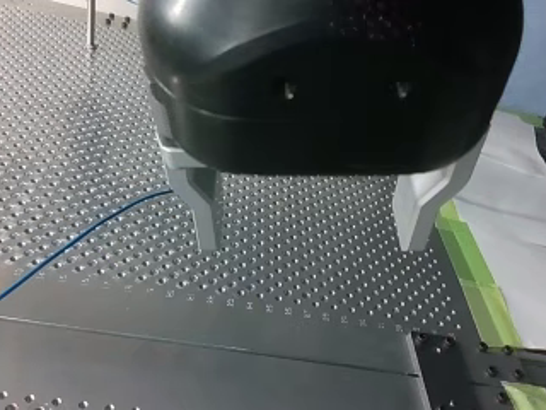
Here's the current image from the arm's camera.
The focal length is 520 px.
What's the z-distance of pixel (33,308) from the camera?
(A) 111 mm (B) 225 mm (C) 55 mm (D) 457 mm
(D) 457 mm
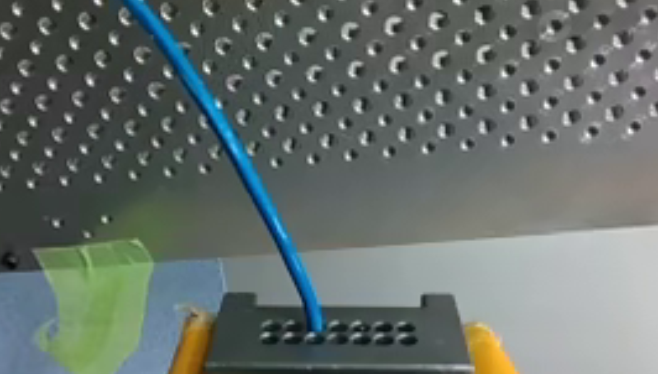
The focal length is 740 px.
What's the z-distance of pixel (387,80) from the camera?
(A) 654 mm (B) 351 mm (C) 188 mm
(B) 351 mm
